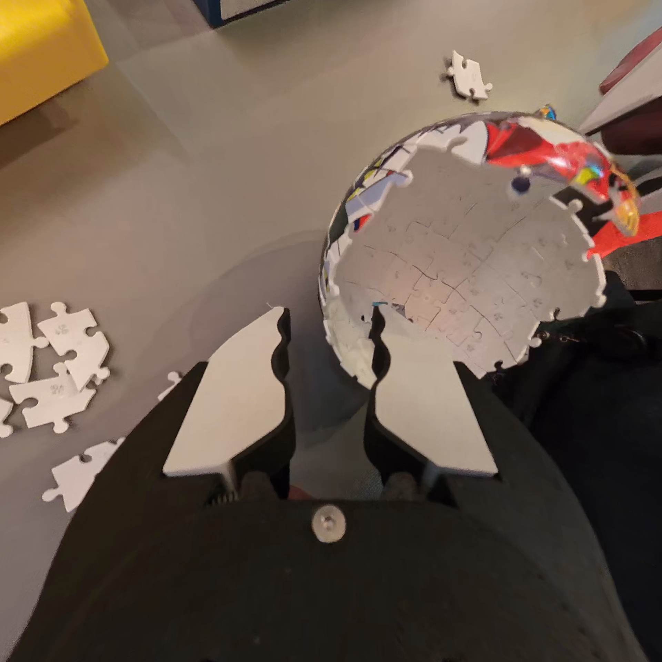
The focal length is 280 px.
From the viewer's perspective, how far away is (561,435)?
0.719ft

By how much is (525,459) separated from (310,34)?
0.253 metres

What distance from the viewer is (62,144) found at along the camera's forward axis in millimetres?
142

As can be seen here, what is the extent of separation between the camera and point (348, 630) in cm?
3.8

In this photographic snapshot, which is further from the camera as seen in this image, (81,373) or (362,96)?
(362,96)

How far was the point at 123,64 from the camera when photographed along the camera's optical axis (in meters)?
0.147

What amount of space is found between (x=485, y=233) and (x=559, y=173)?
0.037m

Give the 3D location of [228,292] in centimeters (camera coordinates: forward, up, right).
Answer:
(17.3, 2.4, -6.4)

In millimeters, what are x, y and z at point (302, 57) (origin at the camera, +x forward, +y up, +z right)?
(177, 174, -18)

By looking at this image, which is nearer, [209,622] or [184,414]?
[209,622]

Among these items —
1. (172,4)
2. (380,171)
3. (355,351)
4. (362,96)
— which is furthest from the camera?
(362,96)

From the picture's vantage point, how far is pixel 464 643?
3.7 centimetres

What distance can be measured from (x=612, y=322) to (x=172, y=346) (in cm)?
35.7

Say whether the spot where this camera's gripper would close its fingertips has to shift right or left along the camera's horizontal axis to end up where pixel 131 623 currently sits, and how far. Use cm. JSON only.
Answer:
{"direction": "left", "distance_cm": 2.8}

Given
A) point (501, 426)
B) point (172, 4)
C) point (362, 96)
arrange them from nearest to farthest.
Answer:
1. point (501, 426)
2. point (172, 4)
3. point (362, 96)

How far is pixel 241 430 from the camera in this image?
0.069 meters

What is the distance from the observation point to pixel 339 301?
0.132 m

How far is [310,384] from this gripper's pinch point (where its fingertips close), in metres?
0.072

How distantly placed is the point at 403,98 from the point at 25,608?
38.9 cm

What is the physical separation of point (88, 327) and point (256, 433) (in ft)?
0.459

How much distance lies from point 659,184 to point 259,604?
8.11 inches

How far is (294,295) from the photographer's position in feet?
0.611

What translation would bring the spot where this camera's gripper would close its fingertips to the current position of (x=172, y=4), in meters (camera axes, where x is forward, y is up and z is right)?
(0.010, 0.168, -0.087)

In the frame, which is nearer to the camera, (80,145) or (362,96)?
(80,145)

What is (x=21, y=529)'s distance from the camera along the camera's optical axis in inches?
5.78

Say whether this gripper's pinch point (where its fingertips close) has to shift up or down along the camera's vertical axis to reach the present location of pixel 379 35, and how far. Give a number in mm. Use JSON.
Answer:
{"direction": "up", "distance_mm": 194}

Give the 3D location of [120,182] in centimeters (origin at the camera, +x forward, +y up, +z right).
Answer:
(15.1, 8.1, -11.4)
